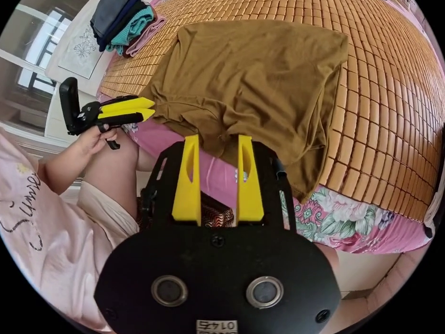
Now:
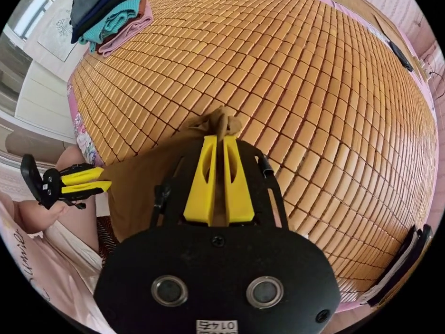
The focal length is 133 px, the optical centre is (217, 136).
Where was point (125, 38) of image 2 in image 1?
[147, 38]
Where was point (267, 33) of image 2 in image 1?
[252, 1]
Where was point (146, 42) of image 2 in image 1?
[166, 34]
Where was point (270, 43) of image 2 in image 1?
[256, 5]
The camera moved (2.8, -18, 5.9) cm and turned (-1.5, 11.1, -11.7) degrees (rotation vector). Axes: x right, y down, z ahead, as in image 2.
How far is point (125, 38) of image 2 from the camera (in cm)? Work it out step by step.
Same point in image 1: (147, 38)
Lens distortion: too large to triangulate
Depth by eye ≈ 35.6 cm
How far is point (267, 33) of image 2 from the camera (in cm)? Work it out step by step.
Same point in image 1: (252, 1)
Lens distortion: too large to triangulate
Depth by eye ≈ 24.4 cm
